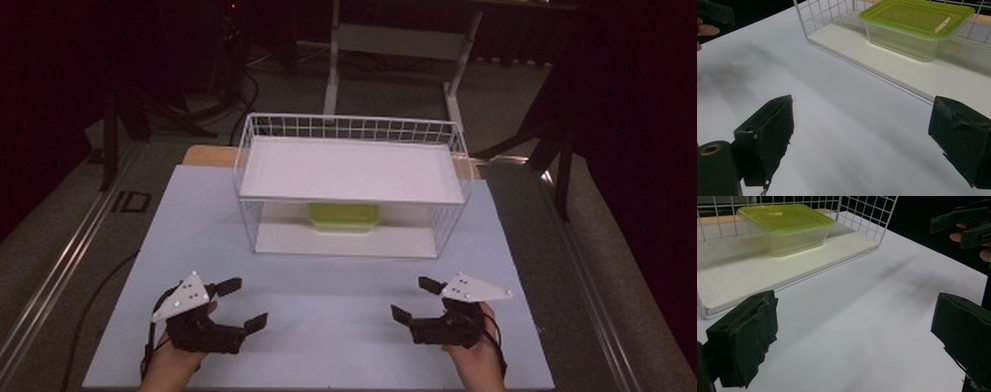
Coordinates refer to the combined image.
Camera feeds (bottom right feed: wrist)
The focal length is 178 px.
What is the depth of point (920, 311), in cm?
29.3
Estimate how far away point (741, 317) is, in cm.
6.8
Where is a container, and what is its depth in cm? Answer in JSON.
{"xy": [784, 229], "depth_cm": 27.0}
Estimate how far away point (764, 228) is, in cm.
26.3
